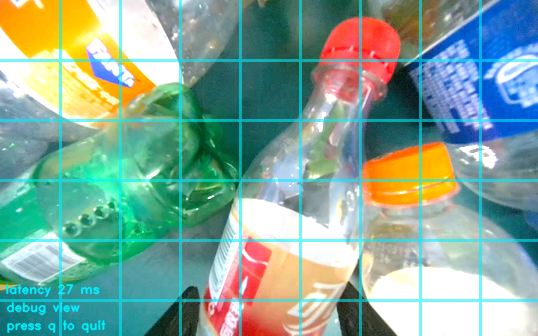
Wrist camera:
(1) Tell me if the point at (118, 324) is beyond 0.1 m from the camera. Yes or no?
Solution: Yes.
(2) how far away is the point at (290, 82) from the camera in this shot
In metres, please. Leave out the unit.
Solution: 0.115
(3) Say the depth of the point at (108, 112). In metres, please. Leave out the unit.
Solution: 0.088
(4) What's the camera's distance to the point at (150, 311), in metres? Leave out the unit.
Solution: 0.147
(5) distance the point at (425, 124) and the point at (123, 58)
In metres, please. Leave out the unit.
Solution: 0.154
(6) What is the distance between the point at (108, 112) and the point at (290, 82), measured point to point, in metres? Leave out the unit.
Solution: 0.097
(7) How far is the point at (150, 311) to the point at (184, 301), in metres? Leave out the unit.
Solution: 0.097
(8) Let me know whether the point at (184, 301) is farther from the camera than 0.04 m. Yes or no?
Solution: Yes.
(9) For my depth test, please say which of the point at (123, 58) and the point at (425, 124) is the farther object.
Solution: point at (425, 124)
